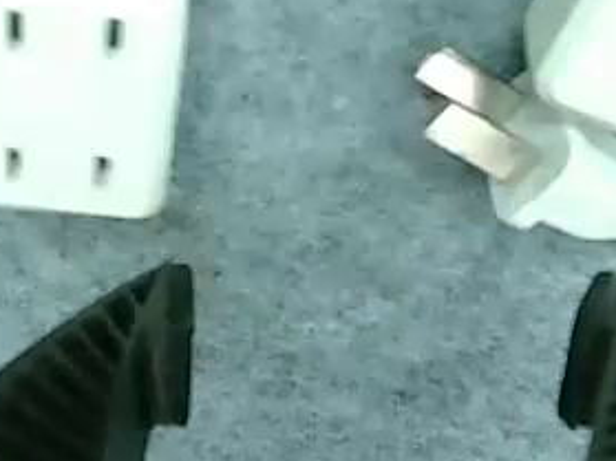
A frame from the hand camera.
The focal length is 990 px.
The spot at pixel (504, 356) sits 0.178 m from the camera.
In this image, the depth of the white two-socket outlet at (69, 25) is roughly 0.124 m.
Seen from the camera, the spot at pixel (400, 354) lies further off than the spot at pixel (217, 45) by about 0.036 m.
